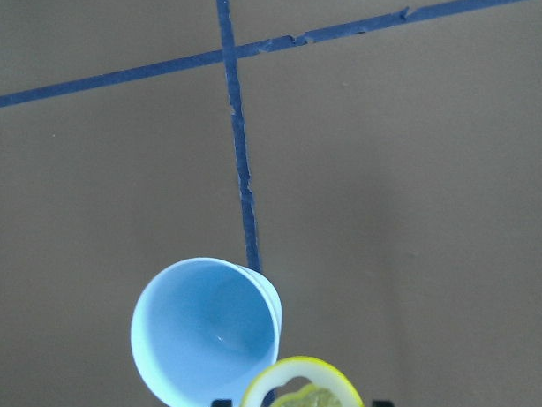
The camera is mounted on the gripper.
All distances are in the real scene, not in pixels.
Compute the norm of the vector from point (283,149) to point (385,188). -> About 7.6 centimeters.
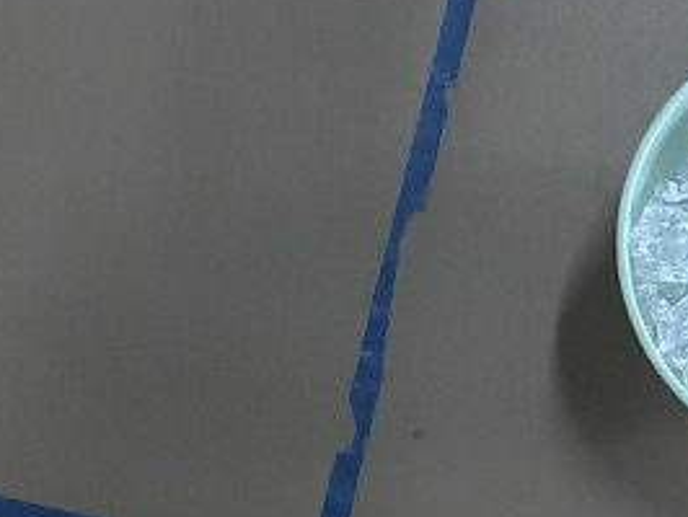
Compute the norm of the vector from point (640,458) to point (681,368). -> About 4.9 centimeters.
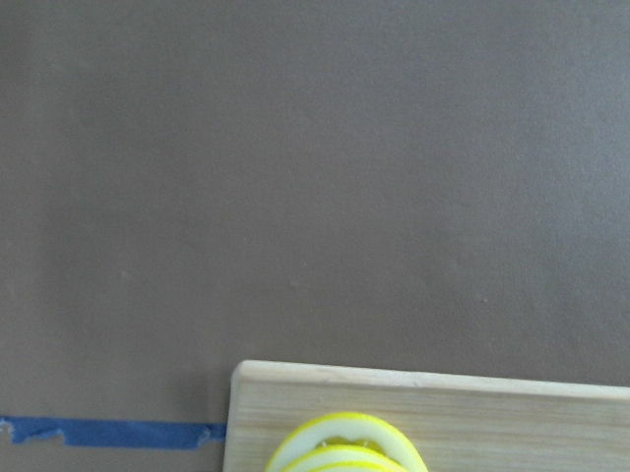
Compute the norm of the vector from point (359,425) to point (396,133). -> About 11.3 centimeters.
